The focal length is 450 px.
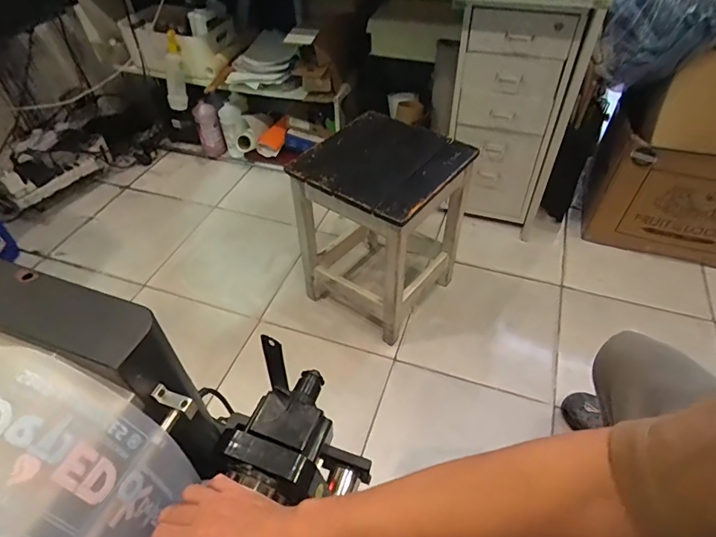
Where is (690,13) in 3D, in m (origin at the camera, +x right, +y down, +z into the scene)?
(0.734, -0.563, 0.991)

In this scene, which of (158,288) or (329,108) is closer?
(158,288)

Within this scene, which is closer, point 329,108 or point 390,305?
point 390,305

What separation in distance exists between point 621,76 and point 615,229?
16.54 inches

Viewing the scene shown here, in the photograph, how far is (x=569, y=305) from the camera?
1325 mm

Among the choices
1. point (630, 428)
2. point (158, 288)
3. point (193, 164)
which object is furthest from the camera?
point (193, 164)

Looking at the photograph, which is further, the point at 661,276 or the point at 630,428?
the point at 661,276

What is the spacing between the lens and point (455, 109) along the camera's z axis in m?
1.31

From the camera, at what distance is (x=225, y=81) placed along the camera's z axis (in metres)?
1.52

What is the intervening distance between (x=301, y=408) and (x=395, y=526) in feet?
0.73

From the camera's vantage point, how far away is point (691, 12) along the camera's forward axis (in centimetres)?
99.5

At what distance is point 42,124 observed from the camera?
169.0cm

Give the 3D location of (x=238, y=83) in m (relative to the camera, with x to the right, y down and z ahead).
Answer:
(-0.405, -0.627, 1.521)

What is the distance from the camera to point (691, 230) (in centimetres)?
124.7

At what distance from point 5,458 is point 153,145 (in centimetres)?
172.9

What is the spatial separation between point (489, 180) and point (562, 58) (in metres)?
0.38

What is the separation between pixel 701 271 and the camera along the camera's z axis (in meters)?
1.31

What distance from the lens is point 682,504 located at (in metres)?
0.27

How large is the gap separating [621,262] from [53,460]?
146.5 cm

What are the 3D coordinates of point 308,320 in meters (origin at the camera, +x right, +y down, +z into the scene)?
(-0.136, 0.142, 1.232)

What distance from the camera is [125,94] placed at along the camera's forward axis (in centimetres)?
197.9

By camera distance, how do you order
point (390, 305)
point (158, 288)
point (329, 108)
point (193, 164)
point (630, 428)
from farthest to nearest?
point (193, 164) > point (329, 108) > point (158, 288) > point (390, 305) > point (630, 428)
